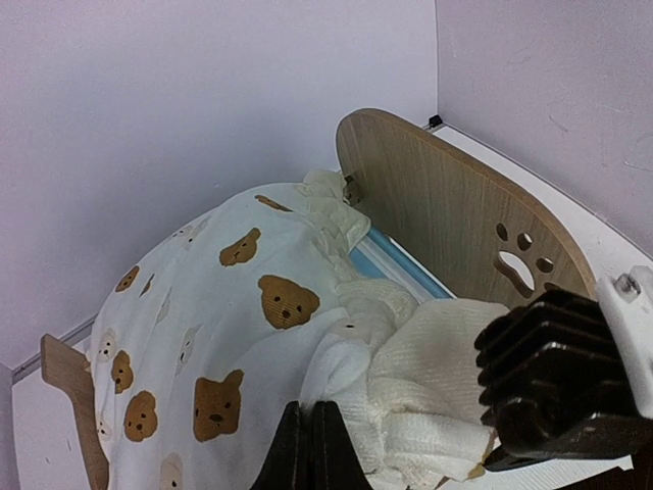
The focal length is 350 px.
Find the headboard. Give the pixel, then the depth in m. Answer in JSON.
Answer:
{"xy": [449, 209], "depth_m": 0.297}

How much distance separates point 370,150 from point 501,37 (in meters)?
0.416

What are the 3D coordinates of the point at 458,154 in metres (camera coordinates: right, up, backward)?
(0.111, 0.066, -0.251)

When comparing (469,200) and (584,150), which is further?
(584,150)

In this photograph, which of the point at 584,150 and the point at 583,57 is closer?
the point at 583,57

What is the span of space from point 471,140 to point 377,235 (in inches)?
16.52

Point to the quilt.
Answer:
(236,307)

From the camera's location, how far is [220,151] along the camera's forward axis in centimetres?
54.6

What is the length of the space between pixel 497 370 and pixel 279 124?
1.864 feet

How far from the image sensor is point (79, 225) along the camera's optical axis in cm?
47.0

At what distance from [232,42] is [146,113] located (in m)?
0.163

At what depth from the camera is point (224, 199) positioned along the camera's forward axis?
0.604m

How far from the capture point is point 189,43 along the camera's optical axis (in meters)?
0.414

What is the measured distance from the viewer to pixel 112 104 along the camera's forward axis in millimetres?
405

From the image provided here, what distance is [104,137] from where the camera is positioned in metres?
0.424

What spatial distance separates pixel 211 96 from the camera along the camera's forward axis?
0.482 m

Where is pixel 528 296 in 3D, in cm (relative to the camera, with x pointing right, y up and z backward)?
(18.5, -5.0, -26.4)

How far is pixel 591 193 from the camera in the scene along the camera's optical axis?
497 mm
